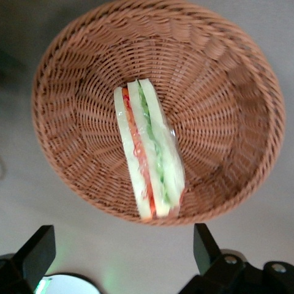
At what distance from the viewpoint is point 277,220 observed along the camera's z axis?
0.390 m

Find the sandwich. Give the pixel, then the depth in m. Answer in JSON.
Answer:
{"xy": [148, 155], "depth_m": 0.245}

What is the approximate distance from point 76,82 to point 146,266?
41.8cm

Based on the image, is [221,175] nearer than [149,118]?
No

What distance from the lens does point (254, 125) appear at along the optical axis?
27.4 cm

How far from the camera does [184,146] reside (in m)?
0.322

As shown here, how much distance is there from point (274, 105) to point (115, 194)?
9.78 inches

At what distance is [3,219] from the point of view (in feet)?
1.645

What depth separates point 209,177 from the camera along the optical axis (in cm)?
34.5

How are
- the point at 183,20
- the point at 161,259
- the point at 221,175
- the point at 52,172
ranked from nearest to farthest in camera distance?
1. the point at 183,20
2. the point at 221,175
3. the point at 52,172
4. the point at 161,259

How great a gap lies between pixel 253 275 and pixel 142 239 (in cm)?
39.4

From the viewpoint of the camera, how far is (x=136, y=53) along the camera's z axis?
0.271 meters

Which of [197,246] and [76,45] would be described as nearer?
[197,246]

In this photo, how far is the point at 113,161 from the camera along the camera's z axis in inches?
13.99

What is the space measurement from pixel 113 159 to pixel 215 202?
0.158m

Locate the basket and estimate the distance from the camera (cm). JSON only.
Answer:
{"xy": [233, 97], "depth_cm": 28.4}

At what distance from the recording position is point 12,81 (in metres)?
0.329

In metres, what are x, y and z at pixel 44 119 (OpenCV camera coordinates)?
(-0.125, -0.033, 0.294)

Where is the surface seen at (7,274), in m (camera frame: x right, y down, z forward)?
(-0.056, 0.051, 0.097)
